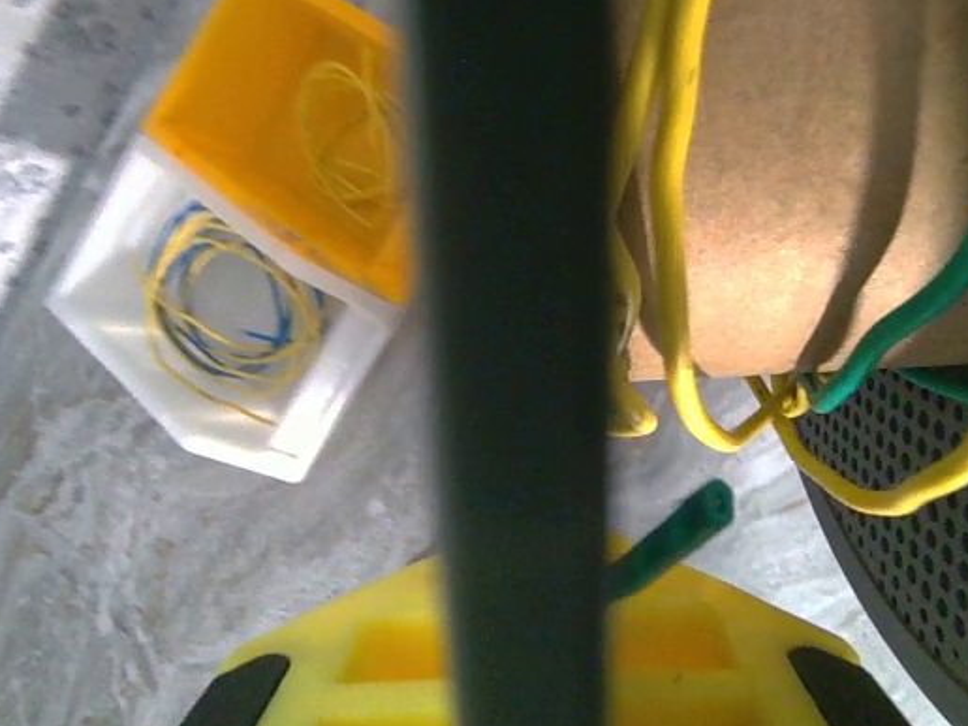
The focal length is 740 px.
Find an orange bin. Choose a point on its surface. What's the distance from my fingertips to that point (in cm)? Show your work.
Where the fingertips would meet: pixel (530, 574), depth ≈ 9.3 cm
Orange bin: pixel (234, 115), depth ≈ 45.0 cm
Forward = object depth - fingertip depth = 45.0 - 9.3 = 35.7 cm
Right of the fingertips ≈ -17.7 cm
Down from the fingertips ≈ -14.6 cm
Straight-line distance = √(forward² + right² + down²) = √(35.7² + (-17.7)² + (-14.6)²) = 42.4 cm
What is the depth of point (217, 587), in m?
0.471
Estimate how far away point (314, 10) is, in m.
0.392
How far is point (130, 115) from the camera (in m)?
0.539
